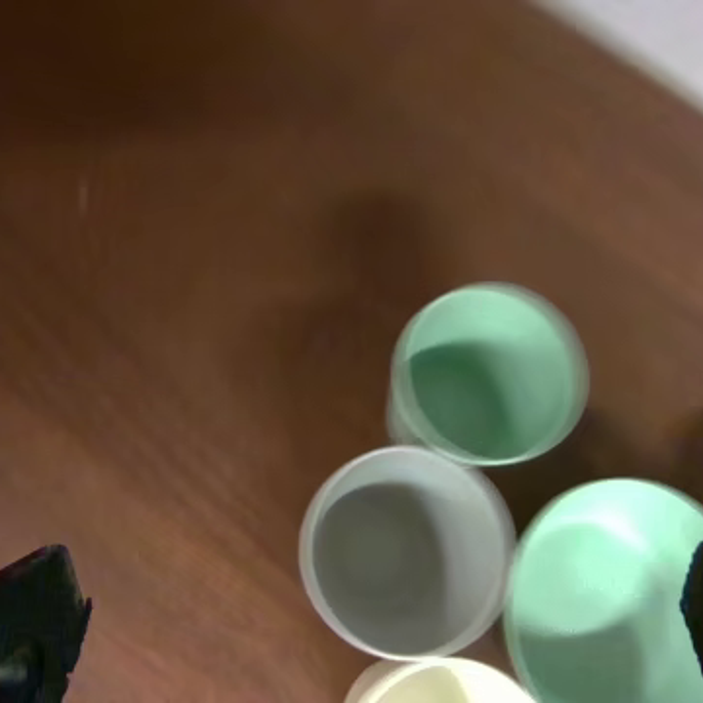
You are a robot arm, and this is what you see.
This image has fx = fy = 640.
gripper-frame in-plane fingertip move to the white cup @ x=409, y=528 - Right: 9 mm and down: 146 mm.
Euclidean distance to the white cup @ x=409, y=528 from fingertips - 228 mm.
